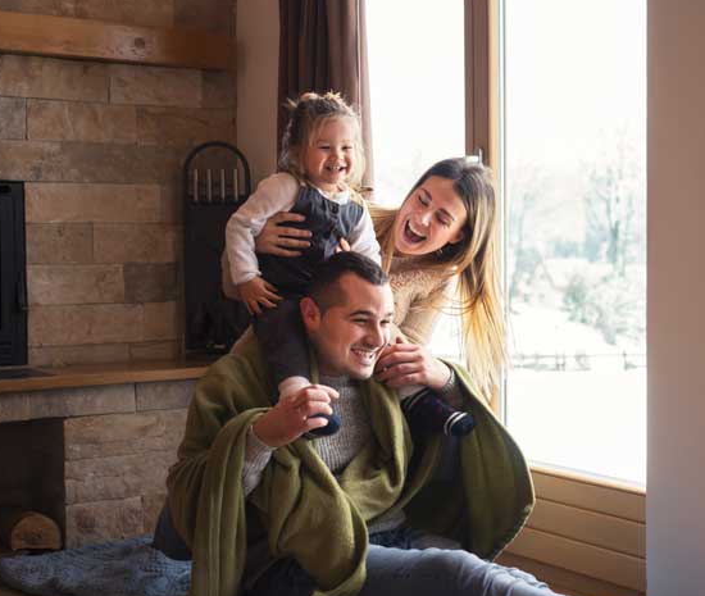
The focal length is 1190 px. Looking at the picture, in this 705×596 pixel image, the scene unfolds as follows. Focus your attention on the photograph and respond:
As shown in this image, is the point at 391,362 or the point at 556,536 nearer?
the point at 391,362

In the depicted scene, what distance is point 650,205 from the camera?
287cm

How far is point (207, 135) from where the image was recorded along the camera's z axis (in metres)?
4.71

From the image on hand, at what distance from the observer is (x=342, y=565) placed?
2540 millimetres

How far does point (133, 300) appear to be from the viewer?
4545 mm

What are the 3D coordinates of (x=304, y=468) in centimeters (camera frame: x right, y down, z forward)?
(-11, 37, 262)

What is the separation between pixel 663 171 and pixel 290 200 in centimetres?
94

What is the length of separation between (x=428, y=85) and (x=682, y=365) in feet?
5.01

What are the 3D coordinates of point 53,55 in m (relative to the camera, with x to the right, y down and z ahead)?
(-1.08, -0.87, 4.31)

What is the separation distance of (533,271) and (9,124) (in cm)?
198

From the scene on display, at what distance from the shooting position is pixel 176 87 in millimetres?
4631

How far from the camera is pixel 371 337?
2.66m

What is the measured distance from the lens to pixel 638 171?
10.6 ft

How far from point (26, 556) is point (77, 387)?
0.60m

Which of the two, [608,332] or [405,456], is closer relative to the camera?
[405,456]

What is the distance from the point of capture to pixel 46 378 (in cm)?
388

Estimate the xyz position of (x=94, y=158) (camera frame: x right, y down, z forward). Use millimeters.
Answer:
(-959, -519, 4439)

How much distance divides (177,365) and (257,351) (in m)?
1.48

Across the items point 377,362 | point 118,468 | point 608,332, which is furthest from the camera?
point 118,468

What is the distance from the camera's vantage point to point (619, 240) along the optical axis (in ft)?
10.8

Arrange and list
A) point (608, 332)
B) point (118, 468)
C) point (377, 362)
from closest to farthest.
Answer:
point (377, 362) → point (608, 332) → point (118, 468)

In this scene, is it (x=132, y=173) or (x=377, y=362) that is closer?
(x=377, y=362)

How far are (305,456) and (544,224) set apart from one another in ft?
4.20
